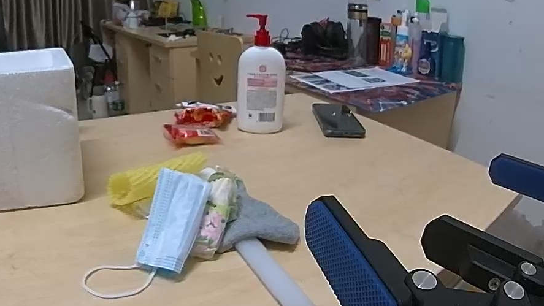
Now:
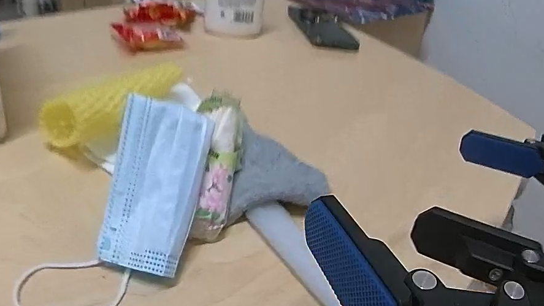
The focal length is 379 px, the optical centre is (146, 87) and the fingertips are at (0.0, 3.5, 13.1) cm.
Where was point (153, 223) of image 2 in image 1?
[169, 241]
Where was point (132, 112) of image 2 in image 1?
[162, 178]
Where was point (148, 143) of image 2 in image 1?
[170, 196]
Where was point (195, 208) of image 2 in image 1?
[196, 234]
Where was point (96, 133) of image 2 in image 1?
[144, 196]
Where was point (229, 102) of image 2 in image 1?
[228, 175]
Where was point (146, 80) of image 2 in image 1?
[178, 163]
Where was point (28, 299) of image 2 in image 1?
[91, 283]
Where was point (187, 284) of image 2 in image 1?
[190, 281]
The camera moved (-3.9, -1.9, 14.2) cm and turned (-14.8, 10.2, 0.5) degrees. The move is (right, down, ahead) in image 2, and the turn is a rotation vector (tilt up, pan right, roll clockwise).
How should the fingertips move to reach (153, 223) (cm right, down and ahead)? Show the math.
Same point in image 1: (169, 241)
Lens distortion: too large to triangulate
Depth by eye ≈ 18.1 cm
Right of the camera ≈ 0.4 cm
Down from the camera ≈ 6.8 cm
Offset = (right, down, depth) − fingertips = (0.4, 6.8, 18.1) − (0.0, 3.5, 13.1) = (0.4, 3.3, 5.0) cm
Between the fingers? no
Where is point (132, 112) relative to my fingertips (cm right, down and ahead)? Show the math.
Same point in image 1: (162, 178)
Lens distortion: small
Without the rotation = (162, 178) rotated by (14.8, -10.2, -0.5) degrees = (95, 79)
Disparity in x = 95 − 132 = -37 px
Pixels from centre = 95 − 146 = -51 px
Depth = (focal length × move right − pixels from centre × move ahead) / disparity = (379 × (-3.9) − (-51) × 14.2) / (-37) = (-1478.1 − (-724.2)) / (-37) = -753.9 / (-37) = 20.4 cm
Right of the camera = (x − centre x) × depth / focal length = (132 − 146) × 20.4 / 379 = -0.8 cm
Down from the camera = (y − centre y) × depth / focal length = (112 − 87) × 20.4 / 379 = 1.3 cm
Offset = (right, down, depth) − fingertips = (-0.8, 1.3, 20.4) − (0.0, 3.5, 13.1) = (-0.8, -2.2, 7.3) cm
Between the fingers? no
